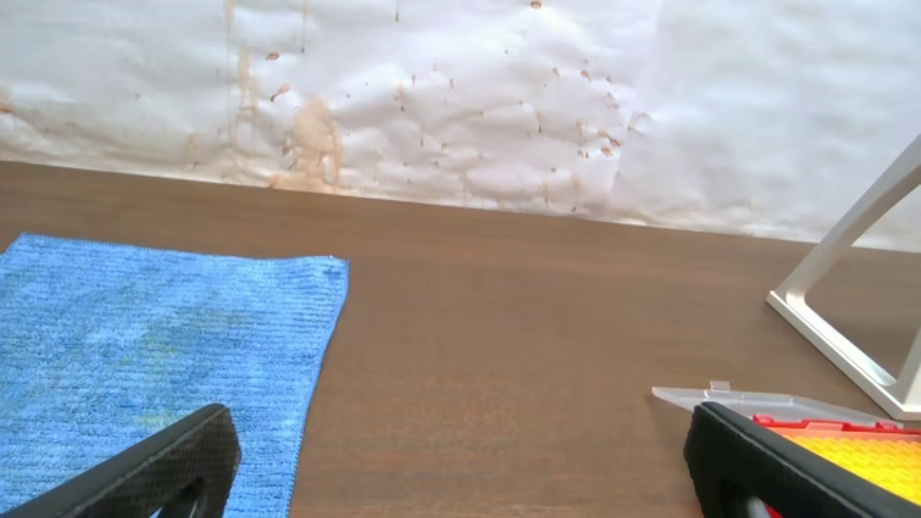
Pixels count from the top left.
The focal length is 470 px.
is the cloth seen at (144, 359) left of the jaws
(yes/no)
Yes.
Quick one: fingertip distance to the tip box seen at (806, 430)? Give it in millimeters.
Estimated at 277 mm.
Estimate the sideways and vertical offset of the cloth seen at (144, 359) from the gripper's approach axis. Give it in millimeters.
You'd move 222 mm left and 128 mm down.
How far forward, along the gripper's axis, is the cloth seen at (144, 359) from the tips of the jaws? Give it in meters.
Approximately 0.169 m.
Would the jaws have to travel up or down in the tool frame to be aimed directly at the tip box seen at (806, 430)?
Shift down.
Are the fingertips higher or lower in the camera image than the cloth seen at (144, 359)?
In the camera image, the fingertips appear lower than the cloth seen at (144, 359).
